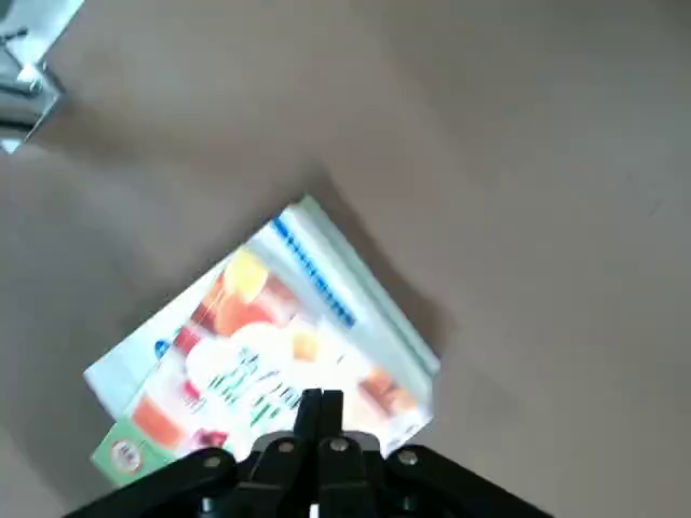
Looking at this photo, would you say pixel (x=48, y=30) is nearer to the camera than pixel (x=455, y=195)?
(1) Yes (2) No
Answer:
(2)
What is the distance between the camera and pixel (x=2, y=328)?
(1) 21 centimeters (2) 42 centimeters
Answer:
(2)
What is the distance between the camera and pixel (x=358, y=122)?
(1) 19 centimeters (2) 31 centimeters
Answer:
(2)
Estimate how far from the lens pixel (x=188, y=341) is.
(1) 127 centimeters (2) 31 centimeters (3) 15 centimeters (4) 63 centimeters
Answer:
(2)
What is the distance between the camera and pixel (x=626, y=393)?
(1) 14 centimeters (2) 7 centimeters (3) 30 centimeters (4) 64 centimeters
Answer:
(3)
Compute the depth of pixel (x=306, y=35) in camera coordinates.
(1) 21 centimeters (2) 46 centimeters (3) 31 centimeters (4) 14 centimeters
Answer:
(3)
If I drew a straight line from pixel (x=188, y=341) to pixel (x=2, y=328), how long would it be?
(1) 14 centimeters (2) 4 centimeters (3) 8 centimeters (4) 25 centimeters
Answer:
(4)
